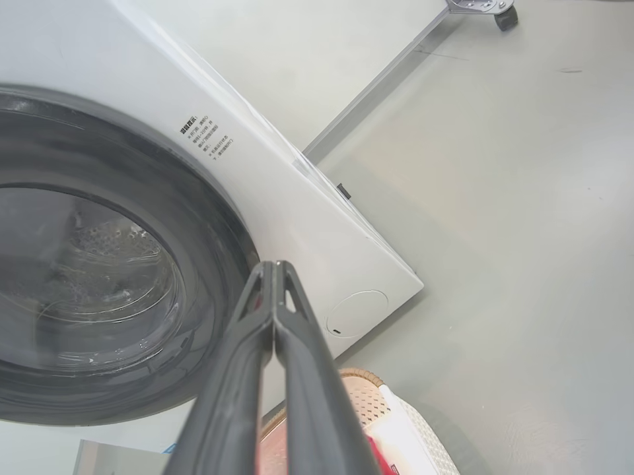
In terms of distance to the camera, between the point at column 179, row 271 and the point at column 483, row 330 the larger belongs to the point at column 483, row 330.
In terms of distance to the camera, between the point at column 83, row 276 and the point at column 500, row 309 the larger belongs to the point at column 500, row 309.
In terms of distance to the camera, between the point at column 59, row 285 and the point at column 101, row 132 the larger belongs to the point at column 59, row 285.
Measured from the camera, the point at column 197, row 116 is 33.5 centimeters away.
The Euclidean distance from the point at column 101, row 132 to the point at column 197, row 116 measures 9.2 centimeters.
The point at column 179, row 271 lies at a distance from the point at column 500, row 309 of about 48.4 centimeters.
